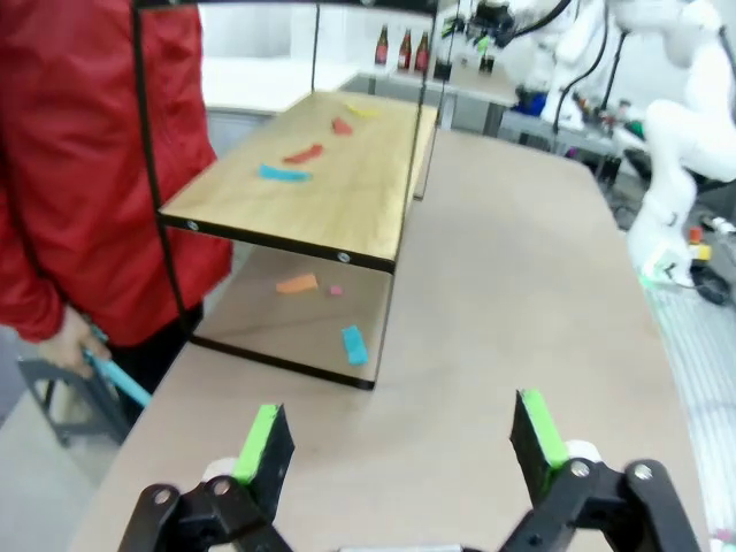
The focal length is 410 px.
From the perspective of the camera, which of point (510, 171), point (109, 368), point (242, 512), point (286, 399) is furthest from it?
point (510, 171)

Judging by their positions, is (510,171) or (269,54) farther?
(269,54)

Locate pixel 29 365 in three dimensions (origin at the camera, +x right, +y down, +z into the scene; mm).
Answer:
(-969, 200, 854)

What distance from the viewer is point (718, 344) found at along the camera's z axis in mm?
723

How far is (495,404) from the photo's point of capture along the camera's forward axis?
1.332 ft

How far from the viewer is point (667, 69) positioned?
8.309 ft

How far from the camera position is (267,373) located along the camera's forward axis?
0.406 metres

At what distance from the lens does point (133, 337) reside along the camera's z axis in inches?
21.93

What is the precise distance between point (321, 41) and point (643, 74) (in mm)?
2675

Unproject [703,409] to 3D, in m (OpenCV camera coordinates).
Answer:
(0.606, 0.218, 0.585)

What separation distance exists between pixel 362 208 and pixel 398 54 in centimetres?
201.4

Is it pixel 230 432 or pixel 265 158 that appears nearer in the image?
pixel 230 432

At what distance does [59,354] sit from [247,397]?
1.091 ft

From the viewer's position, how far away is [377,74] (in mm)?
1851

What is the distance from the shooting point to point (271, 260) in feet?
1.760

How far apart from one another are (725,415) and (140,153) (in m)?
1.062

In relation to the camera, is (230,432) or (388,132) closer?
(230,432)

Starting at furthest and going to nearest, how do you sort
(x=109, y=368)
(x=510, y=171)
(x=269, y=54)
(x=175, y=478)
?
(x=269, y=54)
(x=510, y=171)
(x=109, y=368)
(x=175, y=478)

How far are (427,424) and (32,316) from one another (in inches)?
19.62

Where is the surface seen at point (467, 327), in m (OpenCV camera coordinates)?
(0.106, 0.040, 0.485)

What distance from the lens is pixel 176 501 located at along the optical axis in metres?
0.084

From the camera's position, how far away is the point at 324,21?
1761 mm

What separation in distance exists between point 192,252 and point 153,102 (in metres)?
0.235
